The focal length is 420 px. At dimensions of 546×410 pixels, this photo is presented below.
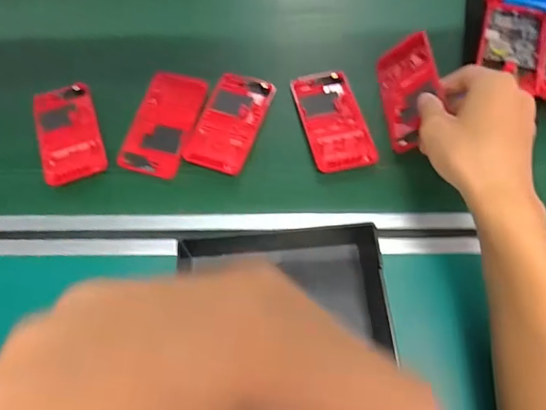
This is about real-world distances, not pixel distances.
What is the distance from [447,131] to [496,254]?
100 millimetres

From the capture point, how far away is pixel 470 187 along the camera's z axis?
0.319m

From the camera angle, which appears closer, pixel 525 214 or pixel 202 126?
pixel 525 214

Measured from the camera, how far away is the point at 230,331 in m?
0.376

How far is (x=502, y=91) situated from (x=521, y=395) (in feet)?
0.720

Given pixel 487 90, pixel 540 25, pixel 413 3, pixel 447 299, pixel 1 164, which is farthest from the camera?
pixel 413 3

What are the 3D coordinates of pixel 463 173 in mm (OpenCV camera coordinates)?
(140, -24, 321)

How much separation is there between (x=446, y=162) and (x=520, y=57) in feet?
0.735

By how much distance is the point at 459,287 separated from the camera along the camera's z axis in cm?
38.3

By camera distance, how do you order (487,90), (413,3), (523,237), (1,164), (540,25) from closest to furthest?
1. (523,237)
2. (487,90)
3. (540,25)
4. (1,164)
5. (413,3)

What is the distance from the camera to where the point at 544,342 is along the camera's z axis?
29.0cm

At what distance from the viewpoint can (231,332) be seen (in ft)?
1.232

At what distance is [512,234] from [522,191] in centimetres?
3.2

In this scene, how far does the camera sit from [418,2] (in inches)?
32.02

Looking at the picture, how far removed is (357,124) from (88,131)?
0.287 meters

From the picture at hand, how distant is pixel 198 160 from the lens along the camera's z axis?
42.4cm

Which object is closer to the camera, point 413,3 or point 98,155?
point 98,155

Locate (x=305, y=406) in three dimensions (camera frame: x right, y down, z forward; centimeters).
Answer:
(2.8, 17.3, 36.6)

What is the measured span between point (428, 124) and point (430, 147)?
21mm

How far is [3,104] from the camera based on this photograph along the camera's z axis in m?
0.695

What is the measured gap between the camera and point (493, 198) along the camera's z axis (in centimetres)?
31.0

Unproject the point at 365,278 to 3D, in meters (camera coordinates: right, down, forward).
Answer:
(0.079, 0.064, 0.370)

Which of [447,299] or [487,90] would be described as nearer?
[487,90]
